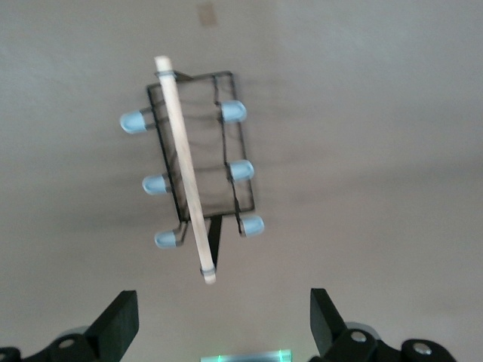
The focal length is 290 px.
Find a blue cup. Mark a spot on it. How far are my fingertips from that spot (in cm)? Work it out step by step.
Where the fingertips would meet: at (225, 294), depth ≈ 16.4 cm
Blue cup: at (234, 111), depth ≈ 31.7 cm
Ahead = object depth - fingertip depth = 31.7 - 16.4 = 15.3 cm
Right of the fingertips ≈ 0.0 cm
Down from the fingertips ≈ -14.1 cm
Straight-line distance = √(ahead² + right² + down²) = √(15.3² + 0.0² + (-14.1)²) = 20.8 cm
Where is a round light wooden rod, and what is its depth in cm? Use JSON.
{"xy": [163, 63], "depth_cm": 27.3}
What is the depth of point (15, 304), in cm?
55.5
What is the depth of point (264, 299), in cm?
56.8
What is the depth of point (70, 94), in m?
0.443
